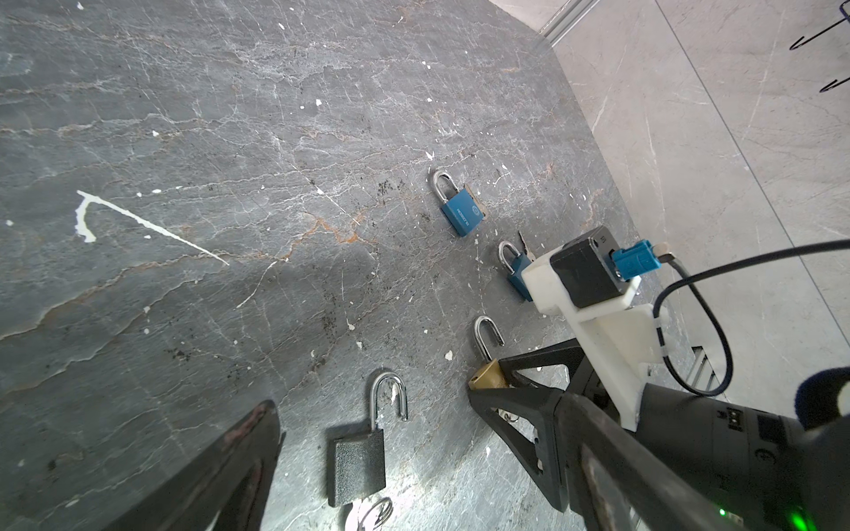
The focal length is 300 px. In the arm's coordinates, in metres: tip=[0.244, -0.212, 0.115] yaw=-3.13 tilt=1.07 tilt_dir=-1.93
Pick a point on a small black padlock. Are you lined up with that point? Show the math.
Small black padlock: pixel (358, 469)
Where the gripper would land if lowered vertically: (321, 424)
Error right in the image ≈ 0.020 m
Error up in the image ≈ -0.019 m
Image right, in the arm's axes = (cos(yaw), sin(yaw)) = (cos(-3.13), sin(-3.13)) = (-1.000, -0.012)
Image up, in the arm's axes = (-sin(yaw), cos(yaw)) = (0.012, -1.000)
Move = error right × image right + error up × image up = 0.020 × (-1.000, -0.012) + (-0.019) × (0.012, -1.000) = (-0.020, 0.019) m
Target = tip + move = (0.244, -0.212) + (-0.020, 0.019) = (0.224, -0.193) m
Length of the move = √((-0.020)² + 0.019²) = 0.028 m
Lined up (within 0.02 m)? 0.028 ≥ 0.02, so no
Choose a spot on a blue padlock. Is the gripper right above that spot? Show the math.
Blue padlock: pixel (461, 209)
Where the gripper would land if lowered vertically: (321, 424)
Error right in the image ≈ 0.101 m
Error up in the image ≈ 0.168 m
Image right, in the arm's axes = (cos(yaw), sin(yaw)) = (cos(-3.13), sin(-3.13)) = (-1.000, -0.012)
Image up, in the arm's axes = (-sin(yaw), cos(yaw)) = (0.012, -1.000)
Move = error right × image right + error up × image up = 0.101 × (-1.000, -0.012) + 0.168 × (0.012, -1.000) = (-0.099, -0.169) m
Target = tip + move = (0.244, -0.212) + (-0.099, -0.169) = (0.145, -0.381) m
Length of the move = √((-0.099)² + (-0.169)²) = 0.196 m
Lined up (within 0.02 m)? 0.196 ≥ 0.02, so no
